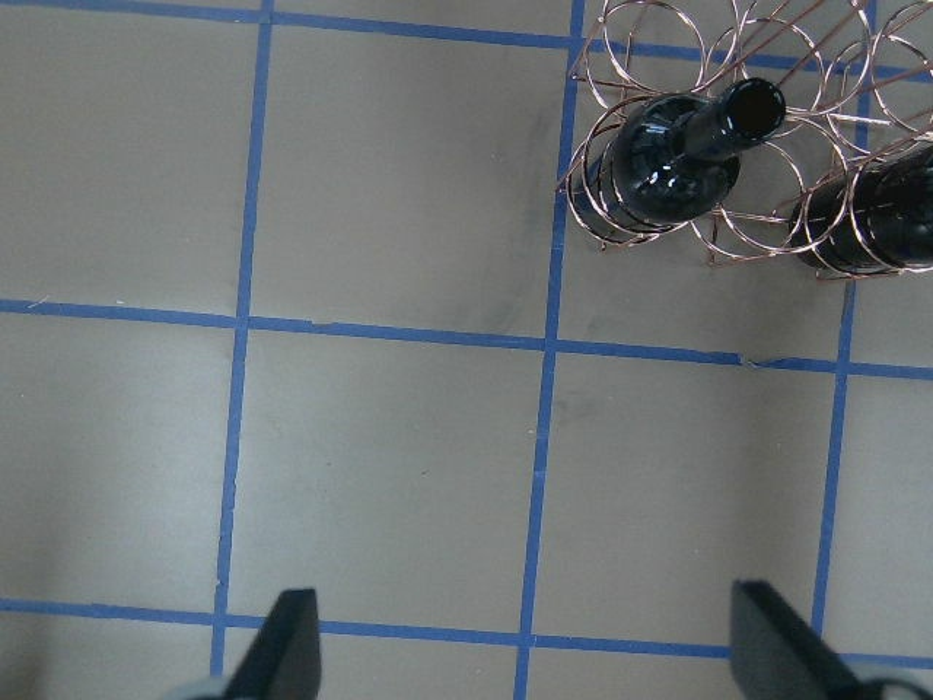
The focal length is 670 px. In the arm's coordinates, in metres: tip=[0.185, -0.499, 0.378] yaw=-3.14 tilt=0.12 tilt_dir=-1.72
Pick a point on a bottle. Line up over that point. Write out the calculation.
Bottle: pixel (668, 166)
Spot straight below the gripper: (478, 435)
Error right in the picture ≈ 0.097 m
Error up in the picture ≈ 0.159 m
Picture right, in the arm's axes = (cos(yaw), sin(yaw)) = (cos(-3.14), sin(-3.14)) = (-1.000, -0.002)
Picture up, in the arm's axes = (-sin(yaw), cos(yaw)) = (0.002, -1.000)
Move = error right × picture right + error up × picture up = 0.097 × (-1.000, -0.002) + 0.159 × (0.002, -1.000) = (-0.097, -0.159) m
Target = tip + move = (0.185, -0.499) + (-0.097, -0.159) = (0.088, -0.658) m
Length of the move = √((-0.097)² + (-0.159)²) = 0.186 m
Already lined up (within 0.02 m)? 0.186 ≥ 0.02, so no
